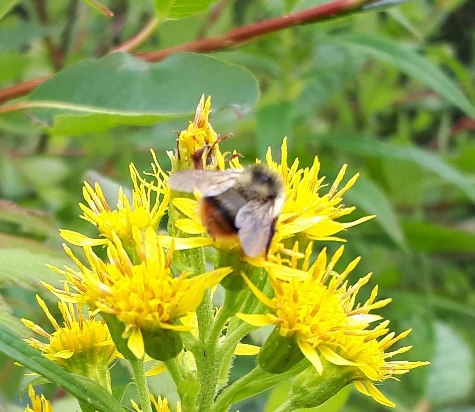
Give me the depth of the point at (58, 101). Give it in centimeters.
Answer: 13.9 cm
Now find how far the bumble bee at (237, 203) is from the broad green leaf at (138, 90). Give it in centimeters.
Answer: 2.6 cm
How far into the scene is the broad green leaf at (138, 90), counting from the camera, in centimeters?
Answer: 13.4 cm
